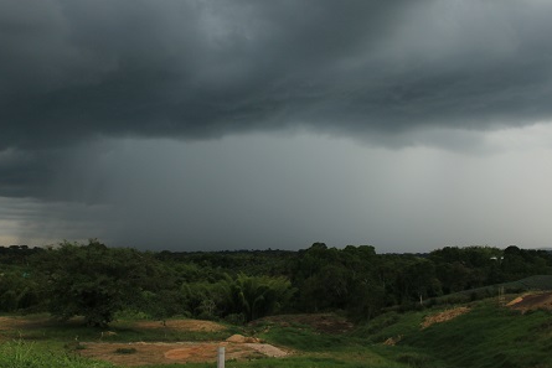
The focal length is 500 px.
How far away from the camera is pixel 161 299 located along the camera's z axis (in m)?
29.2

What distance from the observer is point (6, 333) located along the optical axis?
84.1ft

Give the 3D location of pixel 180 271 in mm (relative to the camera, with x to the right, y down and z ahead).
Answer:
(-11775, 10845, 61364)

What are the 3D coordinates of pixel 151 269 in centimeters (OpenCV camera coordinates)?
(-736, 508, 2950)

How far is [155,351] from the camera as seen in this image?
23429mm

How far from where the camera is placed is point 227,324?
39.3 meters

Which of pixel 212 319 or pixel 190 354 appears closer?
pixel 190 354

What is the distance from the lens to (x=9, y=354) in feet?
35.9

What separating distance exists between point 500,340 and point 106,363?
75.3 ft

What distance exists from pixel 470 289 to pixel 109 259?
43.8 meters

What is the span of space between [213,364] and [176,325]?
1664cm

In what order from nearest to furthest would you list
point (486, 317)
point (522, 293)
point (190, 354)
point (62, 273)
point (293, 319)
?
point (190, 354)
point (62, 273)
point (486, 317)
point (522, 293)
point (293, 319)

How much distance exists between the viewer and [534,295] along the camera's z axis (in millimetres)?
35398

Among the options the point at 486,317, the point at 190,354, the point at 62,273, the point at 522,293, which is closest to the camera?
the point at 190,354

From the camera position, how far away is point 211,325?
35.5m

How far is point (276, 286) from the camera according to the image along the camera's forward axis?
170ft

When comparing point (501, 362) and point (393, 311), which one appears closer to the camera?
point (501, 362)

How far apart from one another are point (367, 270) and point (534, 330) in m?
31.9

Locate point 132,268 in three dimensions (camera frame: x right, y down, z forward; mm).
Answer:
(-8259, 4844, 28509)

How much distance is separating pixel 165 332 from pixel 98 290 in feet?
18.5

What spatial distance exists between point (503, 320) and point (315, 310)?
28.0 m

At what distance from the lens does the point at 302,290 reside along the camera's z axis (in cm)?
5806

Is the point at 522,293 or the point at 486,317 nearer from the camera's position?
the point at 486,317
